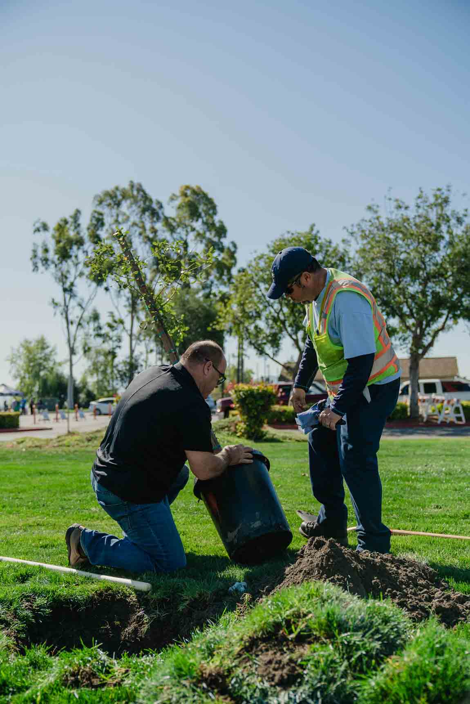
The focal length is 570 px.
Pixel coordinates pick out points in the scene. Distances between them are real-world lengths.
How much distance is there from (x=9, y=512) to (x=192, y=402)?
132 inches

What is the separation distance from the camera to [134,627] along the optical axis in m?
2.98

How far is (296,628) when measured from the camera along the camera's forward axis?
2.11 metres

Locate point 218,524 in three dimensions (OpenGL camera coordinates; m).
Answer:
(-0.11, -1.17, -3.87)

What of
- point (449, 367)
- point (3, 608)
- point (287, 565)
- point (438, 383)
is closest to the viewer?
point (3, 608)

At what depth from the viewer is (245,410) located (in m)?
15.3

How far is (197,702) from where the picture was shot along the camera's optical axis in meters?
1.89

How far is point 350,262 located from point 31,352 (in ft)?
175

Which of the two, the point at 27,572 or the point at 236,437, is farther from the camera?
the point at 236,437

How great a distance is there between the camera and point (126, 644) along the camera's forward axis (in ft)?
9.59

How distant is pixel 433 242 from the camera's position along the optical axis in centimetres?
2434

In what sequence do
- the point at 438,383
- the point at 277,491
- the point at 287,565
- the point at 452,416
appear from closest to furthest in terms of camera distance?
the point at 287,565, the point at 277,491, the point at 452,416, the point at 438,383

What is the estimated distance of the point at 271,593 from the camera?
2711mm

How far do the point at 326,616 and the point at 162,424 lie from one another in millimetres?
1707

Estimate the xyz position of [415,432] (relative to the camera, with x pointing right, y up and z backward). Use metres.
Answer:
(6.37, -2.84, -20.22)

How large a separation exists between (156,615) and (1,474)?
267 inches

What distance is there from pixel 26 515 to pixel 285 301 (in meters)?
21.5

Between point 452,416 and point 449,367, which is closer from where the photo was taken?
point 452,416

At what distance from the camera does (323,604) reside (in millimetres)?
2215

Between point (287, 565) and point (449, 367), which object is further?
point (449, 367)

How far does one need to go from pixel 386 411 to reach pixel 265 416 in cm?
1172

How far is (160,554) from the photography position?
3.68 m

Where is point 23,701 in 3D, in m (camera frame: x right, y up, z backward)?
(-0.78, -1.29, -2.11)
